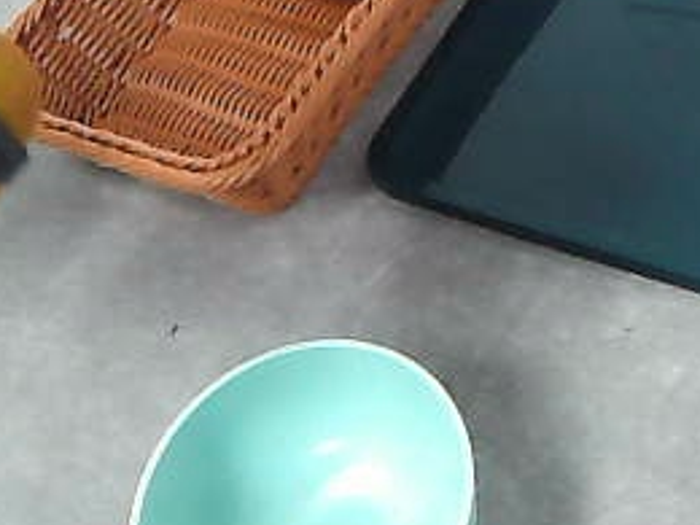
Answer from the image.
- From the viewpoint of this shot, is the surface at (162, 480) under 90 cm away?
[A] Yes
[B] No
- [A]
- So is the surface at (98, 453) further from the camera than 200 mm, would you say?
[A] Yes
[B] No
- [A]
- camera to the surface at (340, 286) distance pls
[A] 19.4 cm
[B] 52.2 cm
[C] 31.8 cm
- [B]
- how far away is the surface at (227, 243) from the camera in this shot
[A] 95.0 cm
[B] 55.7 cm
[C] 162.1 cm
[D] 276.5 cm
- [B]
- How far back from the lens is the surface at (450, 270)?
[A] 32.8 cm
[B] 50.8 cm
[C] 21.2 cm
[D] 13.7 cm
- [B]
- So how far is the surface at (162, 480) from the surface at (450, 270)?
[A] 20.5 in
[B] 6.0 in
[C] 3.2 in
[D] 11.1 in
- [B]
